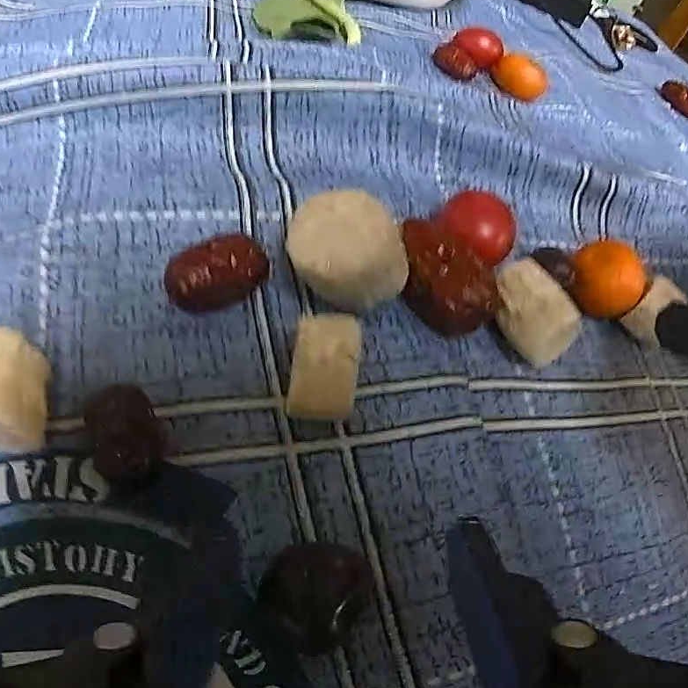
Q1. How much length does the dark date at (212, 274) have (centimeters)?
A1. 3.2 centimeters.

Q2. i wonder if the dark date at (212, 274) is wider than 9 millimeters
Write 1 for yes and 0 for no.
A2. 1

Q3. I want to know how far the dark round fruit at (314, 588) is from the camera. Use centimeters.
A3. 11.6 centimeters.

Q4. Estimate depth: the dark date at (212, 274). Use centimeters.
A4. 15.0 centimeters.

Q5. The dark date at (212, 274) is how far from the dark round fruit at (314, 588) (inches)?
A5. 3.6 inches.

